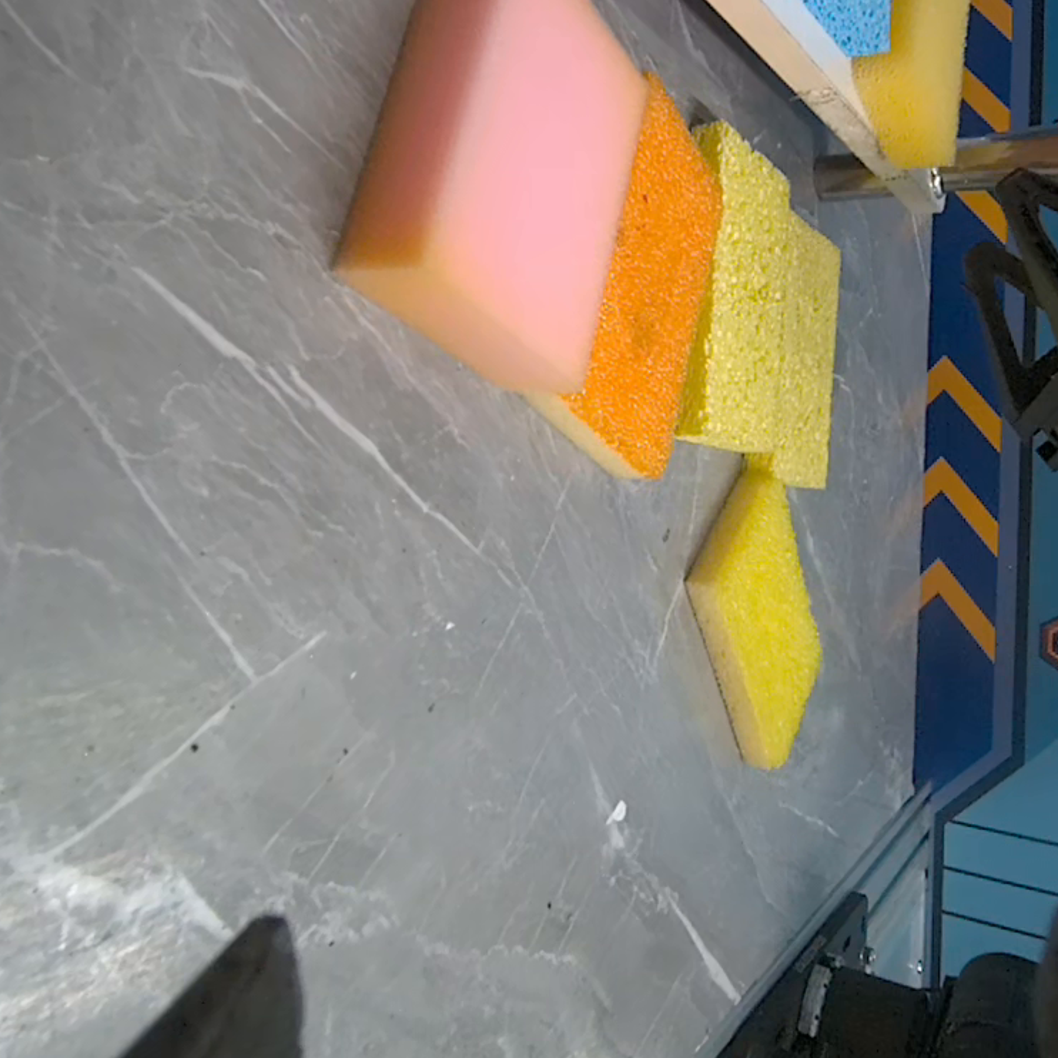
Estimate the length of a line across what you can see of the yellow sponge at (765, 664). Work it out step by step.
True span ≈ 12.8 cm
Endpoints: (728, 499), (787, 759)
Span in the image = √((787 - 728)² + (759 - 499)²) = 267 px
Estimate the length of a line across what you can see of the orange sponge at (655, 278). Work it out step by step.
True span ≈ 11.5 cm
Endpoints: (590, 455), (701, 158)
Span in the image = √((701 - 590)² + (455 - 158)²) = 317 px
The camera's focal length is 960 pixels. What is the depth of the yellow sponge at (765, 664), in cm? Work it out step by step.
Distance from the camera = focal length × true span / span in the image = 960 × 12.8 / 267 = 46.0 cm
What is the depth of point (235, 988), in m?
0.081
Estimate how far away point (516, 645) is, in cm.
30.1
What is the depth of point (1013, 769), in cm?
79.7
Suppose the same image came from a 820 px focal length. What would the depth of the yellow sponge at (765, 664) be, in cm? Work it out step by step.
Distance from the camera = focal length × true span / span in the image = 820 × 12.8 / 267 = 39.3 cm
